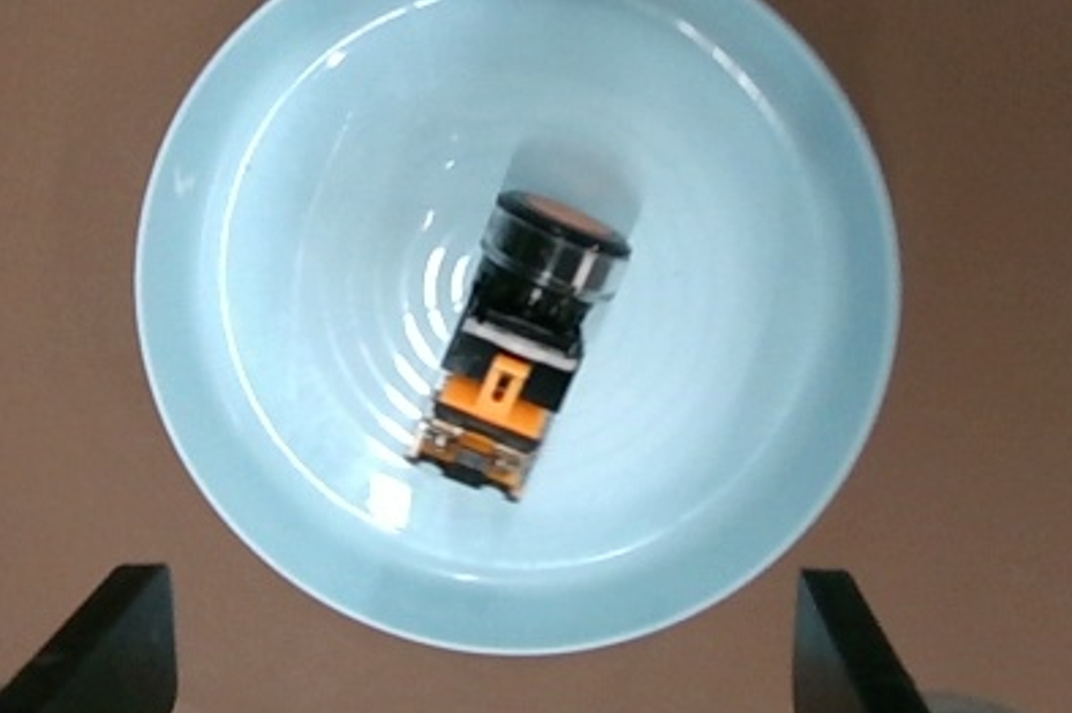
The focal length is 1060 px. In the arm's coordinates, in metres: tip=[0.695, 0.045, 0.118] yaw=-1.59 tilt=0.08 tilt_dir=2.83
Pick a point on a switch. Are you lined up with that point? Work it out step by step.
Switch: at (526, 338)
Going straight down, the gripper lands at: (515, 445)
Offset right in the picture ≈ 0.003 m
Offset up in the picture ≈ 0.025 m
Picture right, in the arm's axes = (cos(yaw), sin(yaw)) = (cos(-1.59), sin(-1.59)) = (-0.019, -1.000)
Picture up, in the arm's axes = (-sin(yaw), cos(yaw)) = (1.000, -0.019)
Move = offset right × picture right + offset up × picture up = 0.003 × (-0.019, -1.000) + 0.025 × (1.000, -0.019) = (0.025, -0.003) m
Goal = tip + move = (0.695, 0.045) + (0.025, -0.003) = (0.720, 0.042) m
Distance to move = √(0.025² + (-0.003)²) = 0.025 m
Lined up (within 0.02 m)? 0.025 ≥ 0.02, so no
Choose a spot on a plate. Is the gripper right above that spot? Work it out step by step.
Plate: at (303, 270)
Going straight down, the gripper lands at: (515, 445)
Offset right in the picture ≈ -0.055 m
Offset up in the picture ≈ 0.036 m
Picture right, in the arm's axes = (cos(yaw), sin(yaw)) = (cos(-1.59), sin(-1.59)) = (-0.019, -1.000)
Picture up, in the arm's axes = (-sin(yaw), cos(yaw)) = (1.000, -0.019)
Move = offset right × picture right + offset up × picture up = -0.055 × (-0.019, -1.000) + 0.036 × (1.000, -0.019) = (0.037, 0.054) m
Goal = tip + move = (0.695, 0.045) + (0.037, 0.054) = (0.732, 0.099) m
Distance to move = √(0.037² + 0.054²) = 0.065 m
Lined up (within 0.02 m)? 0.065 ≥ 0.02, so no
